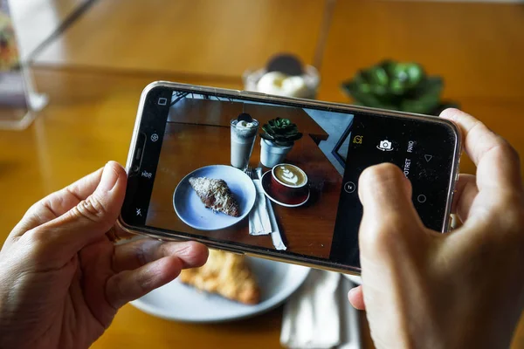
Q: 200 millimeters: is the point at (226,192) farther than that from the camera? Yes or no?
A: yes
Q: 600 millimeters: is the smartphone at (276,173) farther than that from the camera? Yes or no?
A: no
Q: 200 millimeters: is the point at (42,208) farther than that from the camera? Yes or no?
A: yes
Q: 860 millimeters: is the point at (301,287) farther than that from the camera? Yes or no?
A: no
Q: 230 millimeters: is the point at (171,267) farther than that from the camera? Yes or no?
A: yes
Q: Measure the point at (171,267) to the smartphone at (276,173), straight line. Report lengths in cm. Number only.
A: 6.7
